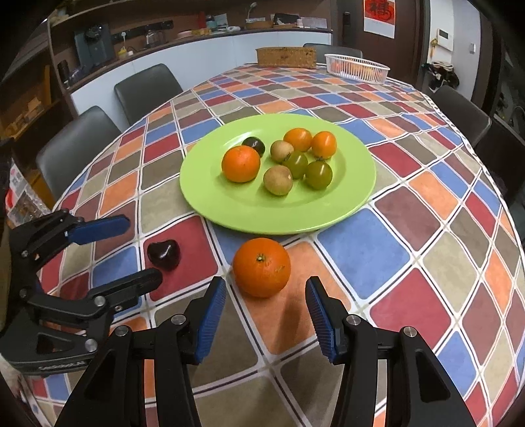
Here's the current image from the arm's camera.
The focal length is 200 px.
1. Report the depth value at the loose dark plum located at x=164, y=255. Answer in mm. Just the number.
146
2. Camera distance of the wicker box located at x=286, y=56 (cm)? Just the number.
61.6
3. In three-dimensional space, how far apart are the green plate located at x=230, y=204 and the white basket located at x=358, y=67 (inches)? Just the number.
28.2
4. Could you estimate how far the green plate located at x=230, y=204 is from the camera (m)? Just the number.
0.179
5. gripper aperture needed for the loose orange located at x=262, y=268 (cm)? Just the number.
3.9
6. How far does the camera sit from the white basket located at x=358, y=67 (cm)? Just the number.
49.1
